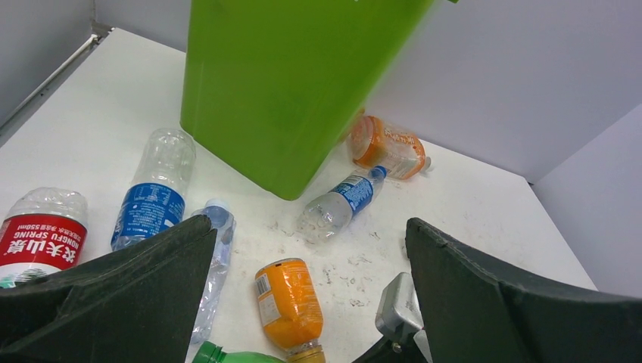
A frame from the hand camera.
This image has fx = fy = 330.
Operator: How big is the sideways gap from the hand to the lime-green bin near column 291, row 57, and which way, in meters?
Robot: Left 0.030 meters.
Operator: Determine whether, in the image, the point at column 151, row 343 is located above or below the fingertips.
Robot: Below.
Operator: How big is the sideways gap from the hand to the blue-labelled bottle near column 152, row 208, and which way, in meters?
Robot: Left 0.174 meters.
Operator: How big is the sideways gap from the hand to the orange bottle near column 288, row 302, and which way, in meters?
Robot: Left 0.028 meters.
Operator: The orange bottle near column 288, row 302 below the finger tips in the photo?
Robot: Yes.
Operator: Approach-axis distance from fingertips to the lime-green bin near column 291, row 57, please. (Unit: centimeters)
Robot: Approximately 26.3 centimeters.
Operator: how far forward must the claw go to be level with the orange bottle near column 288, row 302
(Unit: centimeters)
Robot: Approximately 4.3 centimeters.
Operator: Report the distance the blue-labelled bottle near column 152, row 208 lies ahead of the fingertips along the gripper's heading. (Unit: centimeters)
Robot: Approximately 11.8 centimeters.
